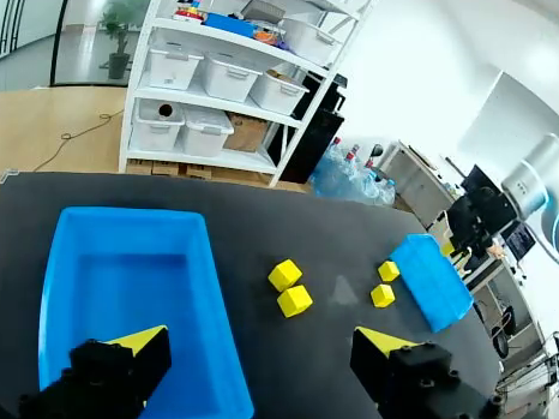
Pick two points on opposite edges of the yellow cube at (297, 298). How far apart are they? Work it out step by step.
Physical size ≈ 3.8 cm
Endpoints: (281, 307), (307, 294)
Size in pixels = √((307 - 281)² + (307 - 294)²) = 29 px
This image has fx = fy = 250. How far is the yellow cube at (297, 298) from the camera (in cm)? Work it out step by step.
Distance = focal length × physical size / size in pixels = 250 × 3.8 / 29 = 32.8 cm
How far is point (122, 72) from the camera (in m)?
2.05
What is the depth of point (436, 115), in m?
2.36
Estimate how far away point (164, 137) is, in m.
1.33
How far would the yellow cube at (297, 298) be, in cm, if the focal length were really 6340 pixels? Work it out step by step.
Distance = focal length × physical size / size in pixels = 6340 × 3.8 / 29 = 830.8 cm
